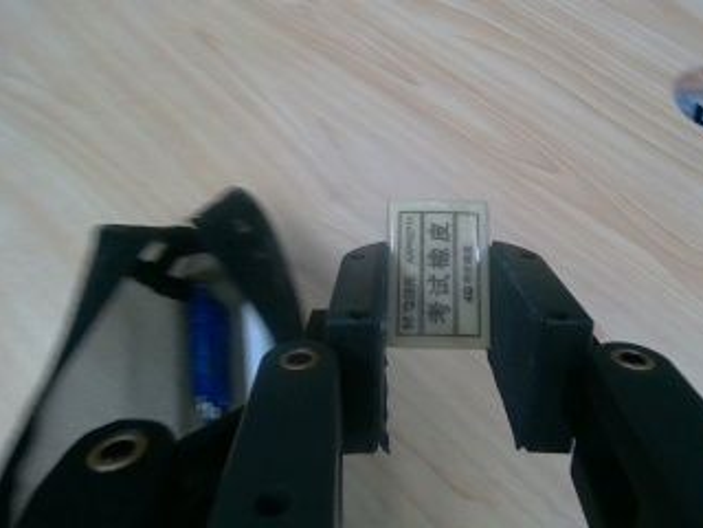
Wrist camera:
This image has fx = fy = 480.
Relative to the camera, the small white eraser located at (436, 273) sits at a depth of 10.4 cm.
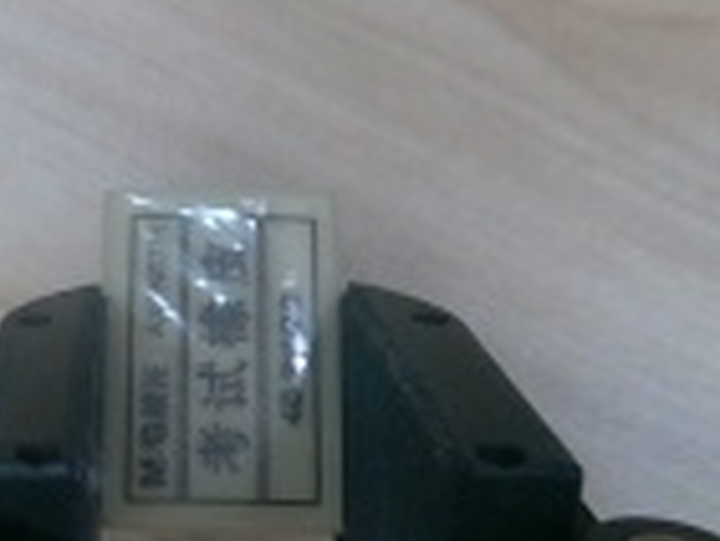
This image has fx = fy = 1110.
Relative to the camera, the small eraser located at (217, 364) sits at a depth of 10.3 cm.
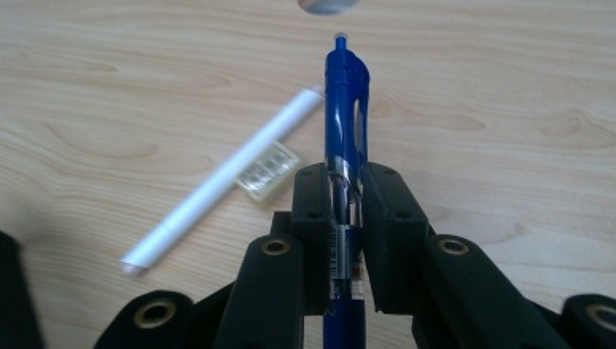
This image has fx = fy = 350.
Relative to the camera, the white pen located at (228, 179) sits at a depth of 18.8 cm.
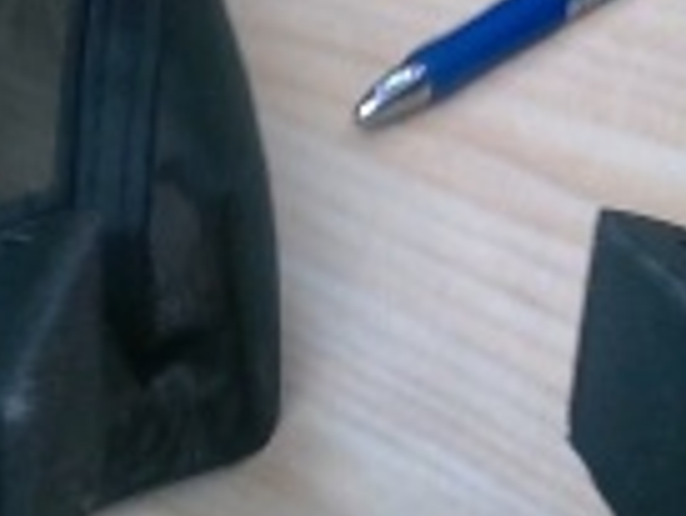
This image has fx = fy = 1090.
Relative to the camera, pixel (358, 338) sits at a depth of 20.0 cm.
